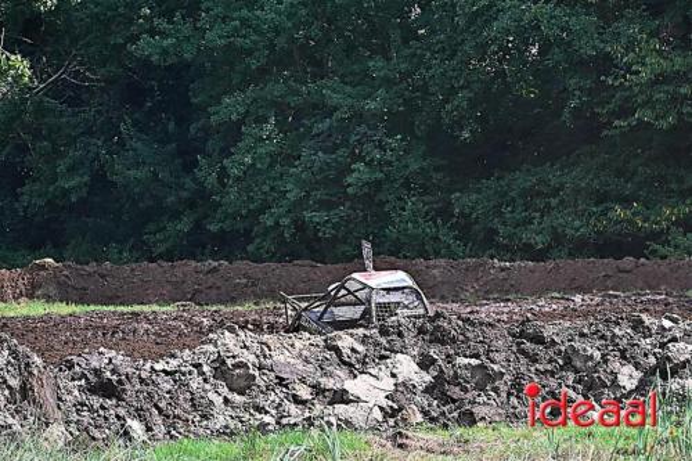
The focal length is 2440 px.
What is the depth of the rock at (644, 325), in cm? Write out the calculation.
Endpoints: (630, 323), (655, 323)
True size: about 24.1 cm
Size in the image = 655 - 630 = 25 px
Depth = focal length * true size / size in the image = 2440 * 24.1 / 25 = 2352.2 cm
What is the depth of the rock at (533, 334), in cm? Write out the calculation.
Endpoints: (518, 337), (548, 337)
True size: about 26.6 cm
Size in the image = 548 - 518 = 30 px
Depth = focal length * true size / size in the image = 2440 * 26.6 / 30 = 2163.5 cm
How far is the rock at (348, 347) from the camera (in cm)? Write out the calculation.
Endpoints: (329, 333), (360, 364)
True size: about 38.3 cm
Size in the image = sqrt((360 - 329)^2 + (364 - 333)^2) = 44 px
Depth = focal length * true size / size in the image = 2440 * 38.3 / 44 = 2123.9 cm
